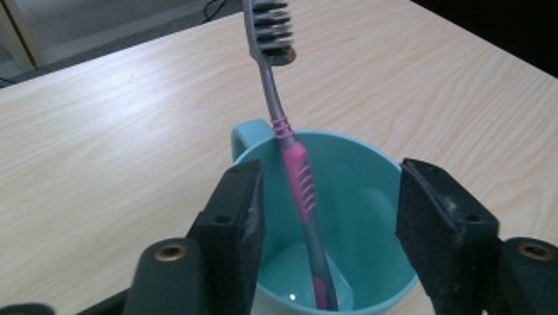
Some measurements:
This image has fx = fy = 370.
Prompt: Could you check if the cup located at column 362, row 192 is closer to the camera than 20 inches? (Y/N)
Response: Y

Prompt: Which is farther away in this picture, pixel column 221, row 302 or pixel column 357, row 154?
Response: pixel column 357, row 154

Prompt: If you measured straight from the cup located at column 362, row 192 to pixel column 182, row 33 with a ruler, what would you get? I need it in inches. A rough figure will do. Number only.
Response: 12

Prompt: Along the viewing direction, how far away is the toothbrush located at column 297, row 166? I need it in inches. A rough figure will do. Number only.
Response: 6

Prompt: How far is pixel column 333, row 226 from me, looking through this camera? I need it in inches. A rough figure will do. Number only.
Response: 8

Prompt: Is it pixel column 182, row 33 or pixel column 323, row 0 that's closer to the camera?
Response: pixel column 182, row 33

